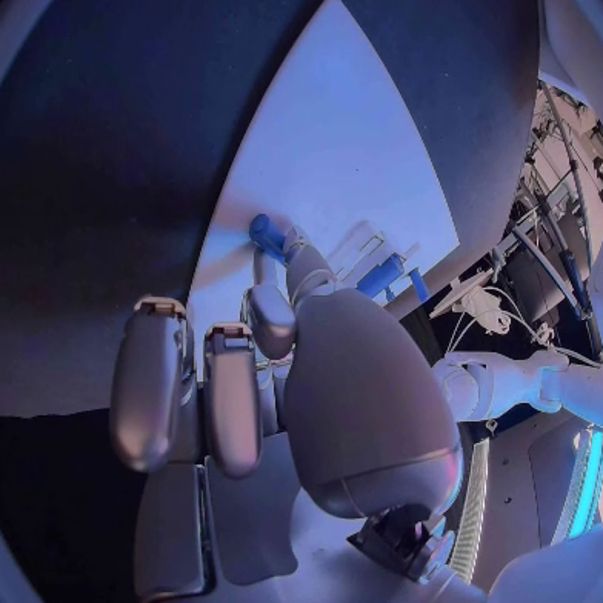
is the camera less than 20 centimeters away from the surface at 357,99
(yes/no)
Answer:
Yes
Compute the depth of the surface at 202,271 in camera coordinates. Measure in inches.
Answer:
Around 5.1 inches.
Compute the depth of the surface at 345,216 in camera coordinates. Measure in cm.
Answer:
Close to 14.5 centimeters.
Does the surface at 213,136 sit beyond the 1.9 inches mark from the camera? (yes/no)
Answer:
Yes
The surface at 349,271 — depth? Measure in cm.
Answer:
That's 19.2 centimeters.
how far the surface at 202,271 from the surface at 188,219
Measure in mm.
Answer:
37 millimeters or so.
